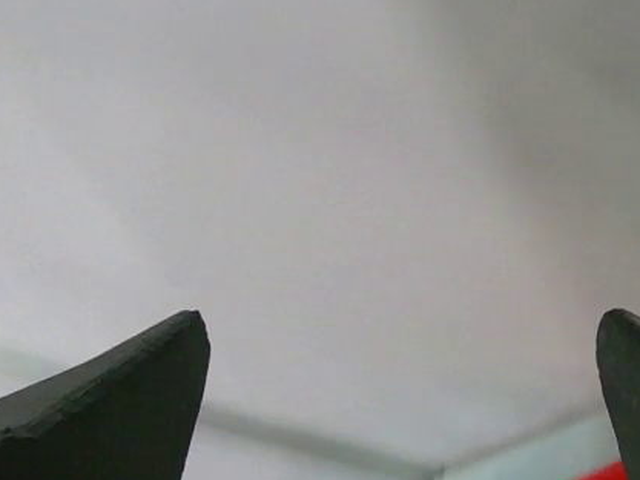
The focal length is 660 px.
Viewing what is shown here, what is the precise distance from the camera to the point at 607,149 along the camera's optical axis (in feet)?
1.143

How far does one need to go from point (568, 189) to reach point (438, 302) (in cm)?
17.7

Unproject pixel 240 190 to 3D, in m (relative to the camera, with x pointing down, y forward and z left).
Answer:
(-0.034, 0.462, 0.053)

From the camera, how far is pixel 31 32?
0.384 metres

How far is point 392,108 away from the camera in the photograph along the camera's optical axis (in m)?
0.363

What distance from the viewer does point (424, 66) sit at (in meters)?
0.334

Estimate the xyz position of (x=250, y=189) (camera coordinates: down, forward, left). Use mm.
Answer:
(-34, 460, 45)

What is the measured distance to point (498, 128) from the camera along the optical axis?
356mm

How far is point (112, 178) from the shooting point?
486 mm

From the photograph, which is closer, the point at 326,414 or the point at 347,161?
the point at 347,161

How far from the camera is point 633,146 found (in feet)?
1.117

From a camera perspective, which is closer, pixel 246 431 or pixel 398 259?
pixel 398 259

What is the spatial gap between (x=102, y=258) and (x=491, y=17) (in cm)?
41.2

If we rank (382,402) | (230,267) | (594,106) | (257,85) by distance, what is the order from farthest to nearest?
(382,402), (230,267), (257,85), (594,106)

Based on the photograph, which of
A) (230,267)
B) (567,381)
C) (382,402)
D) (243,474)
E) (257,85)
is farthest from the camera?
(243,474)

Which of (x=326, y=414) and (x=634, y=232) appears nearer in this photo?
(x=634, y=232)

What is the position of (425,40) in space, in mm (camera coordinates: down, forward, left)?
(-98, 321, -53)

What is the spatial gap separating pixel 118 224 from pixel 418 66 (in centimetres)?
29.7

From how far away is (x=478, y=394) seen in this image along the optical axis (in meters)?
0.668

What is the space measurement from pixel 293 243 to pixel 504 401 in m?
0.311

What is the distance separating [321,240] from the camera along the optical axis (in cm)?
49.1

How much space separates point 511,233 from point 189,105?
0.219 metres

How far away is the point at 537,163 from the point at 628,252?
0.105 m
